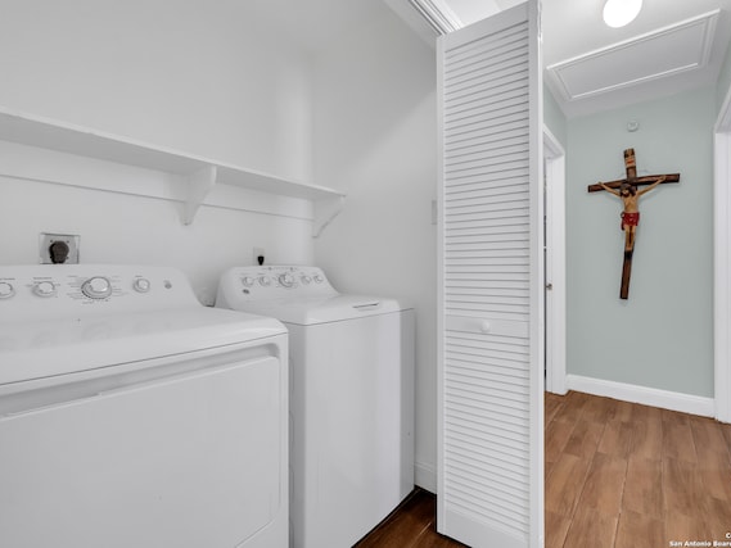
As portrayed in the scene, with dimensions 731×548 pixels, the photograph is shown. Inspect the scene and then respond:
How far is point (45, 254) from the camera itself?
4.27 feet

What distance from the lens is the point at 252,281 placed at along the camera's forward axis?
5.56 ft

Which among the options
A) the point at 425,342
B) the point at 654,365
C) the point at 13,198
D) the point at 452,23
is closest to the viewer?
the point at 13,198

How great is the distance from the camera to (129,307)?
1274 mm

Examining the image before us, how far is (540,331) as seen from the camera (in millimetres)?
1303

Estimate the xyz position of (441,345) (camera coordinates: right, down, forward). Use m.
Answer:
(0.31, 0.30, 1.52)

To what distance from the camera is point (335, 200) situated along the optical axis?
215cm

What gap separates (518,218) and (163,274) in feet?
4.44

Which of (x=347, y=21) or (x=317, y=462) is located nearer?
(x=317, y=462)

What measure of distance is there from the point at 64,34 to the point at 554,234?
10.4ft

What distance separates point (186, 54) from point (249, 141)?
0.45 m

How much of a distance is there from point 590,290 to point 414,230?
204 centimetres

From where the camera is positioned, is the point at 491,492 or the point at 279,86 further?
the point at 279,86

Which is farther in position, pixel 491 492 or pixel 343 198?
pixel 343 198

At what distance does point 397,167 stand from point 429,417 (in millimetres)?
1271

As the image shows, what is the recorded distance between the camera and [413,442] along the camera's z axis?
5.88 feet

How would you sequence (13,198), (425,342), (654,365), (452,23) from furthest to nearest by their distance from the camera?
(654,365), (425,342), (452,23), (13,198)

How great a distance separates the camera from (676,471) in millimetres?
1921

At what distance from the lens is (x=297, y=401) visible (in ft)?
4.14

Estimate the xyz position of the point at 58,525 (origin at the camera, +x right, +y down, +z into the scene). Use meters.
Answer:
(-0.60, 0.49, 0.73)

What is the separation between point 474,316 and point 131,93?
1.66 meters

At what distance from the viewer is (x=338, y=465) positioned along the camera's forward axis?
137 centimetres

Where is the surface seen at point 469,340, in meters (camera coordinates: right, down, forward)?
(0.41, 0.26, 1.46)
